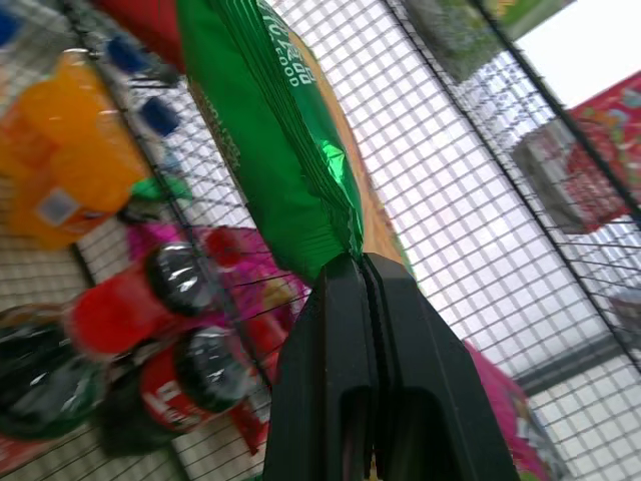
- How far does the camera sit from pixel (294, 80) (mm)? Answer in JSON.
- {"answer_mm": 103}
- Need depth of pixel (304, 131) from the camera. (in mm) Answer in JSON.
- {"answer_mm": 101}
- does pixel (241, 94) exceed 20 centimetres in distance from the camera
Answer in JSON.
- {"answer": false}
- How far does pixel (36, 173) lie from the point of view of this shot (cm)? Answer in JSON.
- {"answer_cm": 31.2}
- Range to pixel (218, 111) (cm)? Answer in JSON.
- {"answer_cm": 11.6}
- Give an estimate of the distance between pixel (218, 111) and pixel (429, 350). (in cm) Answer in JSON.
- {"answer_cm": 8.9}
